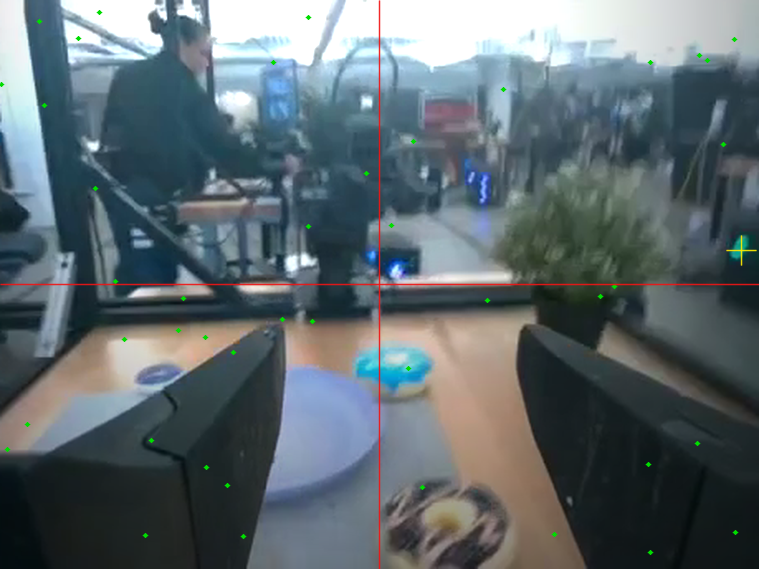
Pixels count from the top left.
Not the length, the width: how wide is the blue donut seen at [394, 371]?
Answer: 3.1 inches.
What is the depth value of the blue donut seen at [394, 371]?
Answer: 21.6 inches.
